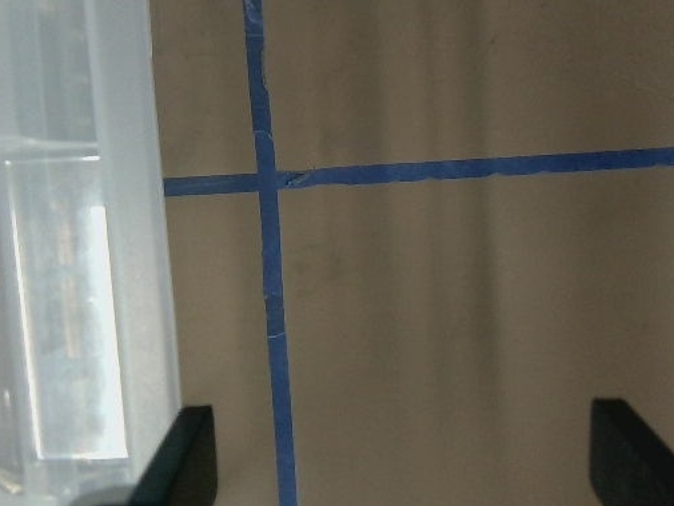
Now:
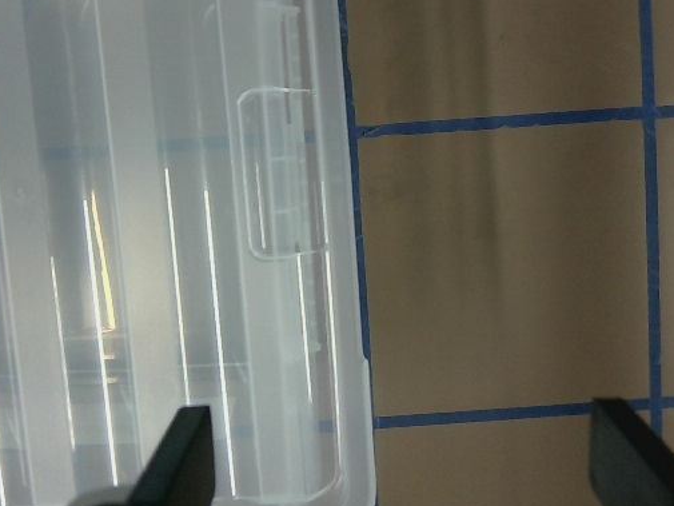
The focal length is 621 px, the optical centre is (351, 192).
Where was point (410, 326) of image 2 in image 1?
[355, 463]
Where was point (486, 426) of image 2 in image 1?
out of view
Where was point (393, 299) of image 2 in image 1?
[330, 425]
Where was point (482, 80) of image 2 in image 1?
[465, 106]
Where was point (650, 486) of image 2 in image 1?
on the gripper
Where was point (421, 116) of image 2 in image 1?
[373, 158]
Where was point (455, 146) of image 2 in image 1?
[424, 202]
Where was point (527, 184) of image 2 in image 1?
[530, 260]
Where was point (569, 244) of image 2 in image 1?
[590, 349]
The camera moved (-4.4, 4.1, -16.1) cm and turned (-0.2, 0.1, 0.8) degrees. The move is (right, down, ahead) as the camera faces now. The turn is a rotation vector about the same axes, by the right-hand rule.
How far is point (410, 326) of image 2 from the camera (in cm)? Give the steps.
In image 1: (355, 463)
Lens distortion: small
With the camera's turn undone = (355, 463) rotated by (0.2, -0.1, -0.8) degrees = (358, 460)
Shift in y = 460 - 326 = 134 px
Pixels from centre = 460 - 192 = 268 px
Depth = (focal length * move down - pixels from centre * move ahead) / shift = (621 * 4.1 - 268 * (-16.1)) / 134 = (2546.1 - (-4314.8)) / 134 = 6860.9 / 134 = 51.2 cm
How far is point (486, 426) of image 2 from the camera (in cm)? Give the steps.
In image 1: out of view, so can't triangulate
Depth by eye ≈ 51.5 cm
